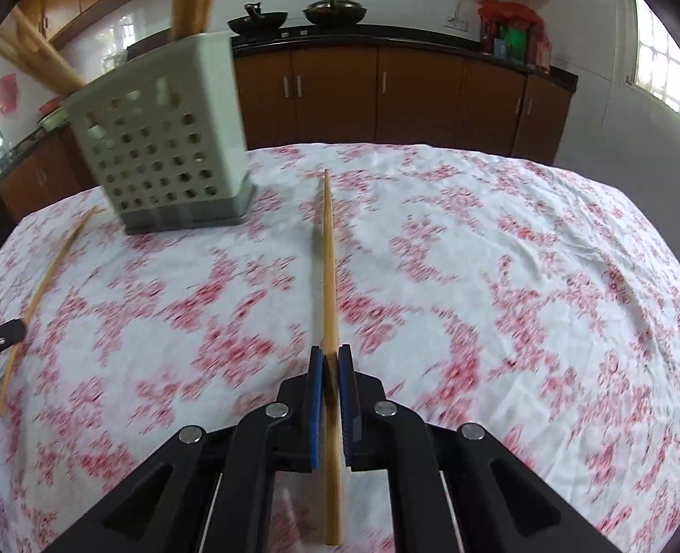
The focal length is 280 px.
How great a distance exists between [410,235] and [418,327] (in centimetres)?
7.4

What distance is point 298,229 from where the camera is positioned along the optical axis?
0.192 m

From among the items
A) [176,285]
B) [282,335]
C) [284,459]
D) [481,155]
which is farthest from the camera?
[481,155]

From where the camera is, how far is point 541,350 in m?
0.124

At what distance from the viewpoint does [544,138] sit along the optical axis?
1139mm

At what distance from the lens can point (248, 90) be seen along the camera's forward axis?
3.291 feet

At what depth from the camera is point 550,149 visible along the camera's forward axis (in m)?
1.189

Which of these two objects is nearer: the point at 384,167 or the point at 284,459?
the point at 284,459

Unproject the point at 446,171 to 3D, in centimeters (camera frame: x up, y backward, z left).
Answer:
(10.6, -25.7, -10.8)

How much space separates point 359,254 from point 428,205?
3.25 inches

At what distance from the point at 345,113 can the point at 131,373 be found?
4.251ft

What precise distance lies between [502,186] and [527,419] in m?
0.230

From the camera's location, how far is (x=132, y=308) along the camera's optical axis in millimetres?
144

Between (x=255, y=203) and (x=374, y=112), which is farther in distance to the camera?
(x=374, y=112)

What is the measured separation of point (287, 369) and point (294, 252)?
0.078 m

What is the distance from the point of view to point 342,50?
90.1 cm

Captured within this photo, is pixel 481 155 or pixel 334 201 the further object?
pixel 481 155

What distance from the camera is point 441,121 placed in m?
1.146

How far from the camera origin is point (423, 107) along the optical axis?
3.616 feet

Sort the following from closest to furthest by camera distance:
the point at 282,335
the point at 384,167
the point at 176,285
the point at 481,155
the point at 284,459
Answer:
1. the point at 284,459
2. the point at 282,335
3. the point at 176,285
4. the point at 384,167
5. the point at 481,155

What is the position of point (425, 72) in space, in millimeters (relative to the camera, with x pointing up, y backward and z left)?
(906, -968, -384)

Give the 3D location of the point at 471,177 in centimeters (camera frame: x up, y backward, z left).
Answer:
(10.1, -25.3, -13.4)

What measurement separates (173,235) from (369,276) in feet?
0.504
